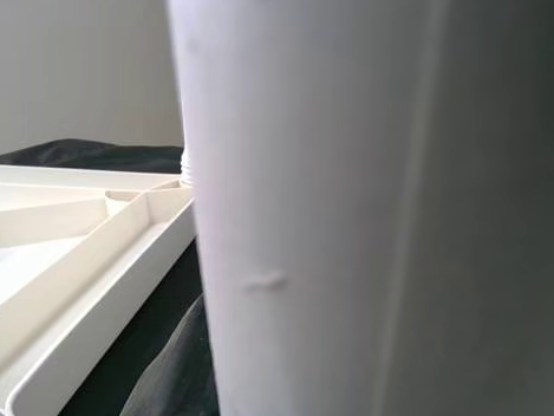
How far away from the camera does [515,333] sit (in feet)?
0.151

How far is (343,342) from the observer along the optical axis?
0.048 m

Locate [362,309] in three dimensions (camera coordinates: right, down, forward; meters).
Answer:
(0.008, 0.010, 0.047)

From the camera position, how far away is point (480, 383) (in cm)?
4.8

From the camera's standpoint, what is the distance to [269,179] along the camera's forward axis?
0.152 feet

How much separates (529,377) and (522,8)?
0.037 m

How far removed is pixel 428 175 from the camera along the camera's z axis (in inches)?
1.62

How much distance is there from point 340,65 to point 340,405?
36mm

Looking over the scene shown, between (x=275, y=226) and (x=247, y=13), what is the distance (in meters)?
0.020

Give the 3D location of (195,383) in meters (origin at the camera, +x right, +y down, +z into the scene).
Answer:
(-0.011, 0.024, 0.064)

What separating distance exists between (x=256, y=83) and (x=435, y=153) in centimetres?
1.7

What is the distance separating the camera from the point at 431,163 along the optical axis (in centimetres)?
4.1

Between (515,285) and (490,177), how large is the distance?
0.038 feet

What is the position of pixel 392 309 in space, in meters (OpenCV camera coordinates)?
(0.011, 0.010, 0.046)

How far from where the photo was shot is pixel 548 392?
0.049 meters

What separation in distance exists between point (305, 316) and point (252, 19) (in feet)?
0.094

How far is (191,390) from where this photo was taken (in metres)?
0.063

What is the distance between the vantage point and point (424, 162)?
4.1 centimetres
